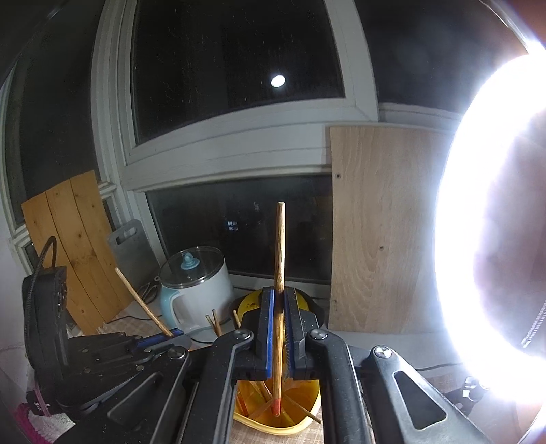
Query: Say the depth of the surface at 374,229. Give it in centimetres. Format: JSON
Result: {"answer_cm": 32.8}
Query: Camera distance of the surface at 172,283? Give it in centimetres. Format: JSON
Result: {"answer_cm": 40.1}
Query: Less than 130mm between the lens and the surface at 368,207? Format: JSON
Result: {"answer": false}
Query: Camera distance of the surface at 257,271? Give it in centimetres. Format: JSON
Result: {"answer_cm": 60.1}
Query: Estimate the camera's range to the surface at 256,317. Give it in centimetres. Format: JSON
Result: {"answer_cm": 9.6}
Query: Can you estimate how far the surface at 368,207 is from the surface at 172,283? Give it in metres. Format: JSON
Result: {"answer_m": 0.406}
